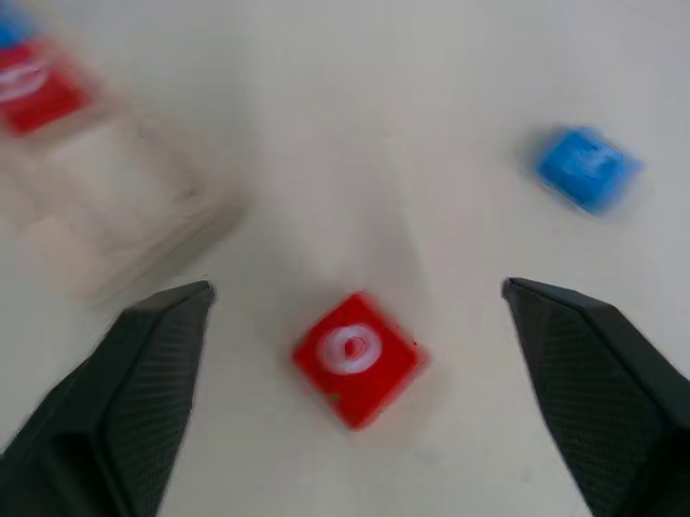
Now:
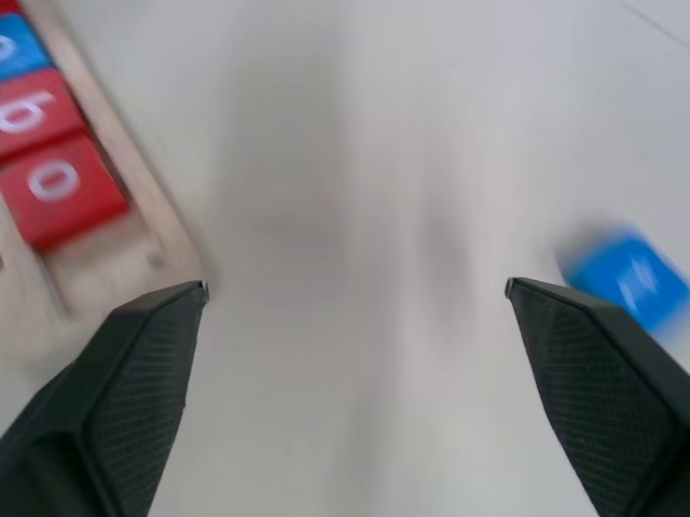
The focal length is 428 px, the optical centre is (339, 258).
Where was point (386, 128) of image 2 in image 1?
[318, 73]
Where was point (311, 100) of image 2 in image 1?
[245, 58]
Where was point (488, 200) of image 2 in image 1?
[419, 116]
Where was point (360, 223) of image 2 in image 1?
[317, 151]
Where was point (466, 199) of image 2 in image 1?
[401, 118]
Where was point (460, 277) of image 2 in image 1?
[413, 177]
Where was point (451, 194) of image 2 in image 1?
[387, 116]
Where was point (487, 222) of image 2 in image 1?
[423, 132]
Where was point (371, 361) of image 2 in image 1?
[357, 256]
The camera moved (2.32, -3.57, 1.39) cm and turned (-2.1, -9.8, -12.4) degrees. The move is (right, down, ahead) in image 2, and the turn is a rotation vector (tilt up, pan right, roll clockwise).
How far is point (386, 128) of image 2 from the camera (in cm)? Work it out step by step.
Match in image 1: (318, 73)
Lens distortion: small
Without the rotation = (318, 73) rotated by (2.1, 9.8, 12.4) degrees = (435, 59)
Shift in y = 59 - 128 = -69 px
Pixels from centre = 59 - 258 = -199 px
Depth = (focal length * move down - pixels from centre * move ahead) / shift = (428 * (-3.57) - (-199) * 1.39) / (-69) = (-1527.96 - (-276.61)) / (-69) = -1251.35 / (-69) = 18.1 cm
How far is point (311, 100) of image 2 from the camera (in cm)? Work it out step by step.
Match in image 1: (245, 58)
Lens distortion: small
Without the rotation = (245, 58) rotated by (2.1, 9.8, 12.4) degrees = (365, 34)
Shift in y = 34 - 100 = -66 px
Pixels from centre = 34 - 258 = -224 px
Depth = (focal length * move down - pixels from centre * move ahead) / shift = (428 * (-3.57) - (-224) * 1.39) / (-66) = (-1527.96 - (-311.36)) / (-66) = -1216.6 / (-66) = 18.4 cm
